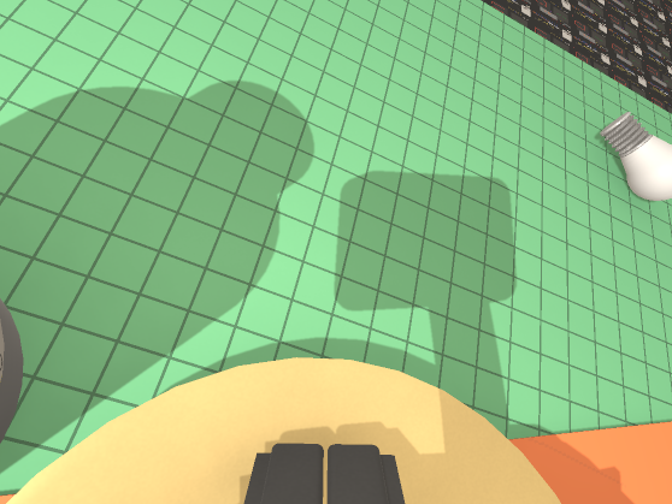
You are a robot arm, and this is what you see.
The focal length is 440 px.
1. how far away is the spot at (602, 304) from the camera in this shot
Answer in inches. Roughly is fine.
7 inches.
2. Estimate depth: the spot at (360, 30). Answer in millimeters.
175 millimeters.
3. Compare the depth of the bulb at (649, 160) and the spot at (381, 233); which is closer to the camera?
The spot at (381, 233).
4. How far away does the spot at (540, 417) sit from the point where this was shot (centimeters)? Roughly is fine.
14 centimeters.
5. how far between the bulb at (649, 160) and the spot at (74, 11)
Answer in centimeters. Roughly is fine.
22 centimeters.
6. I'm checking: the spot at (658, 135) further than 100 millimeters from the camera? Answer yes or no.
Yes.
